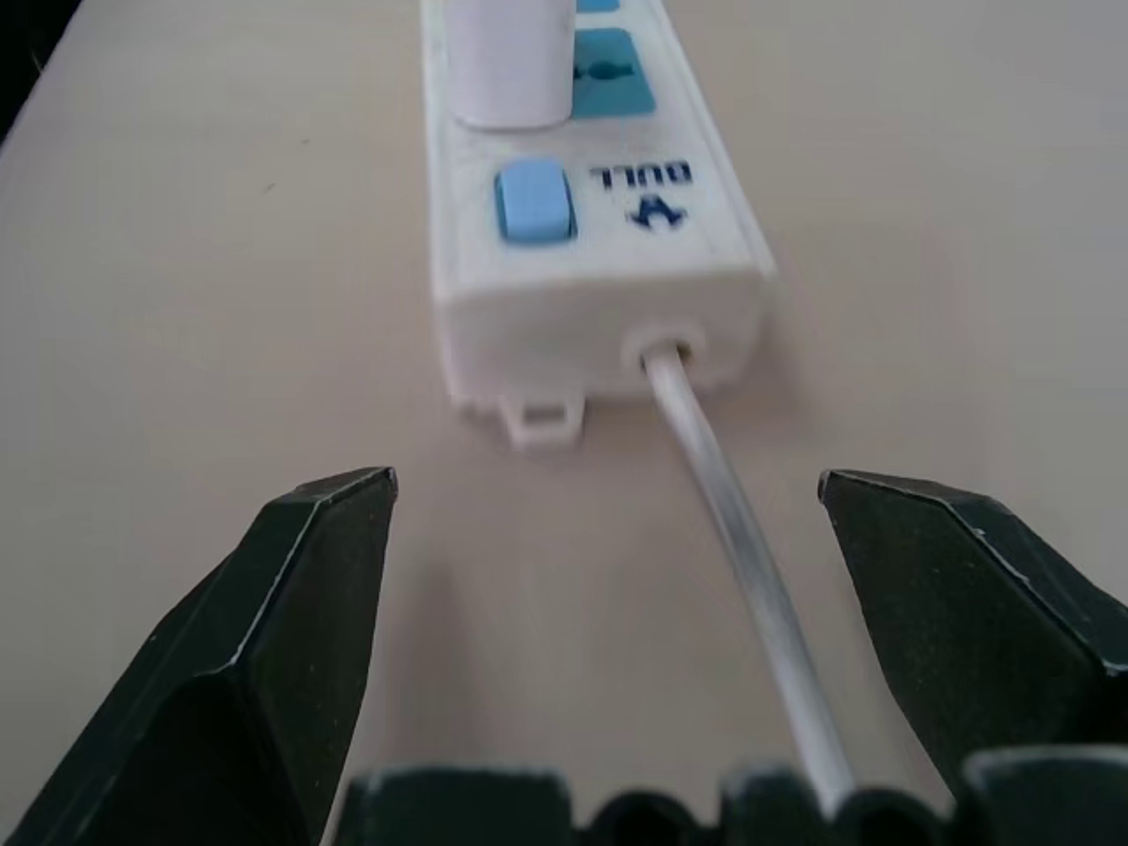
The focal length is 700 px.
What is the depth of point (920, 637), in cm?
7.8
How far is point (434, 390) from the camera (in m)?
0.141
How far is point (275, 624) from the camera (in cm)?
6.2
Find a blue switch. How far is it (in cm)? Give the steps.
Location: (533, 198)
Opposite edges: (497, 208), (570, 196)
Apparent span = sqrt((570 - 497)**2 + (208 - 196)**2) = 74 px
Physical span ~ 1.3 cm
Distance = focal length * physical span / apparent span = 700 * 1.3 / 74 = 12.3 cm
